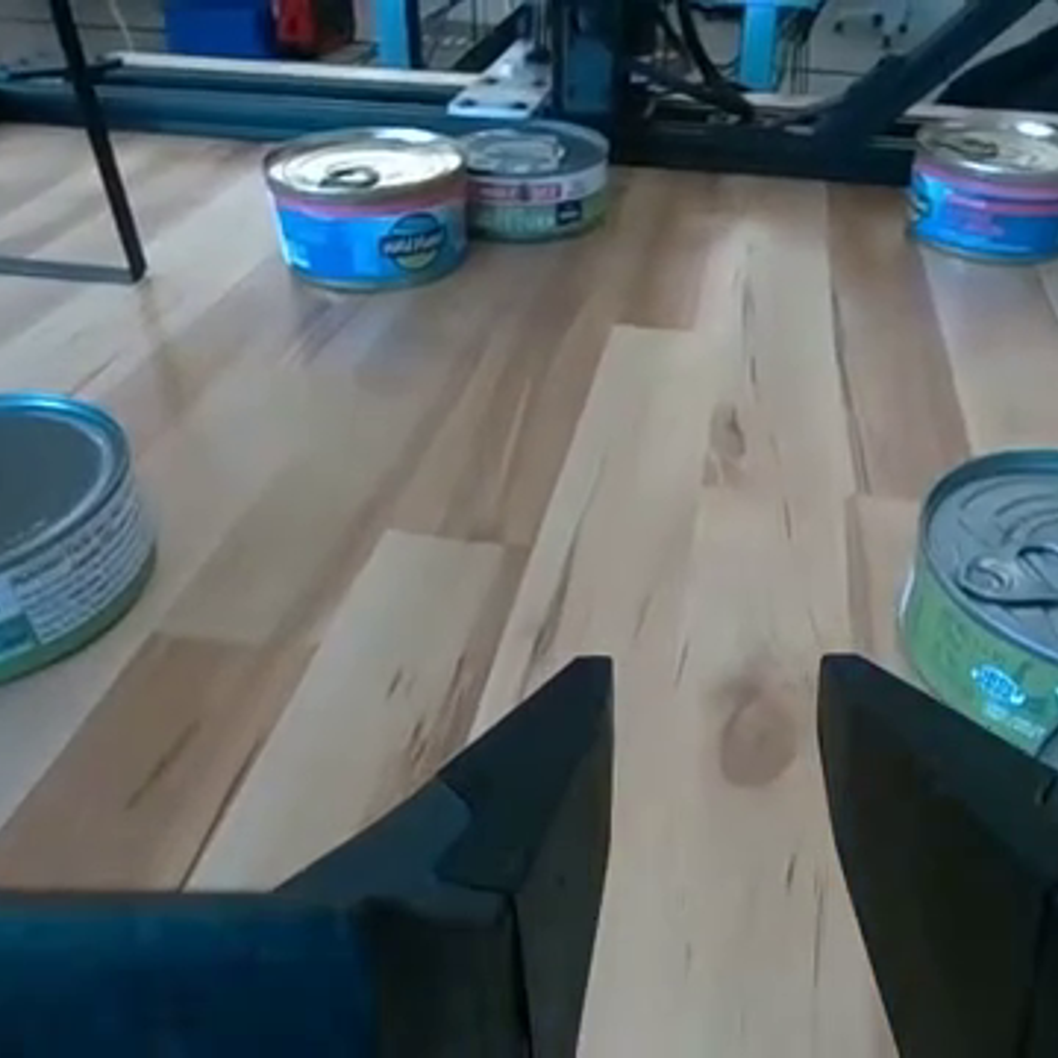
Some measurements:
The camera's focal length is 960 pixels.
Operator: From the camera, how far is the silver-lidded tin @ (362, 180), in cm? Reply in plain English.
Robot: Seen from the camera, the silver-lidded tin @ (362, 180) lies at a depth of 38.7 cm.
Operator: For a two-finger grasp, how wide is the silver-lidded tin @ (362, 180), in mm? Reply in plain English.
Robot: The span of the silver-lidded tin @ (362, 180) from edge to edge is 76 mm.
